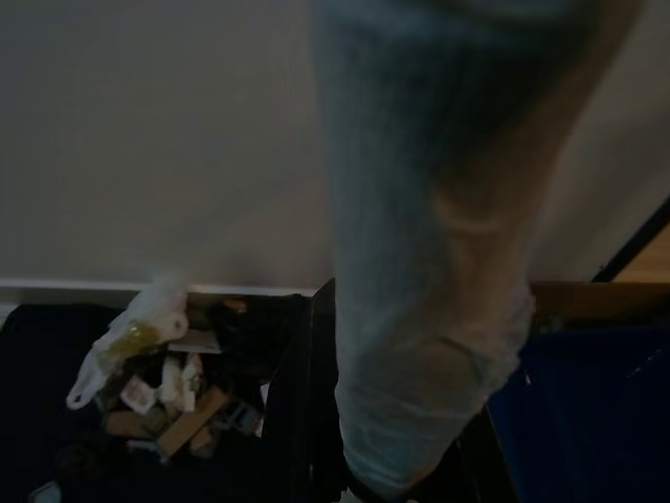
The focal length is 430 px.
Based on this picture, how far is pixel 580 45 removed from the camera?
8.4 centimetres

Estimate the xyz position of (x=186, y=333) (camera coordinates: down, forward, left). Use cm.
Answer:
(15.2, 78.4, 28.0)

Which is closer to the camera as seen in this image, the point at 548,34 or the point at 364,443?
the point at 364,443

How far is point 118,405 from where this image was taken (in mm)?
747

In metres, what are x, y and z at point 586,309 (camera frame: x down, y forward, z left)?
(0.113, 0.819, -0.480)

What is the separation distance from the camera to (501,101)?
8.1 centimetres

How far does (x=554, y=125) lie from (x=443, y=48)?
2.9 cm

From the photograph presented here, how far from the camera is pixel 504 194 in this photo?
0.160ft

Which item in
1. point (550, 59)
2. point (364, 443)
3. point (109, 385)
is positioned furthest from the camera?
point (109, 385)

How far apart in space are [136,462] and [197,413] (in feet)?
0.426

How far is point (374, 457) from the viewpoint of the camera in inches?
2.38

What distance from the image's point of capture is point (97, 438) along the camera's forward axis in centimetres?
71.1

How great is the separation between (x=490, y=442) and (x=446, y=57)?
75 mm

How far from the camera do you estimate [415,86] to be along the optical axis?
0.299 feet

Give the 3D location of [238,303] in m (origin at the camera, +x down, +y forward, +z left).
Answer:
(0.095, 0.783, 0.184)

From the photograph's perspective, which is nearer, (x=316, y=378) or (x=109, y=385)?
(x=316, y=378)

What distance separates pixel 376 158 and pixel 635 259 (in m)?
0.798

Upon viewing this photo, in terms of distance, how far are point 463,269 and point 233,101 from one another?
46.7 cm

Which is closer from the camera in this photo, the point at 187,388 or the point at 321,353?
the point at 321,353

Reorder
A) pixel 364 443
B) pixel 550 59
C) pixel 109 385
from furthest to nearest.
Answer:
pixel 109 385, pixel 550 59, pixel 364 443

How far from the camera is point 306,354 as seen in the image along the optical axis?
0.230 feet

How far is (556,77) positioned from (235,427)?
77.3 centimetres

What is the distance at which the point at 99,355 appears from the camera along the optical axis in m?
0.701
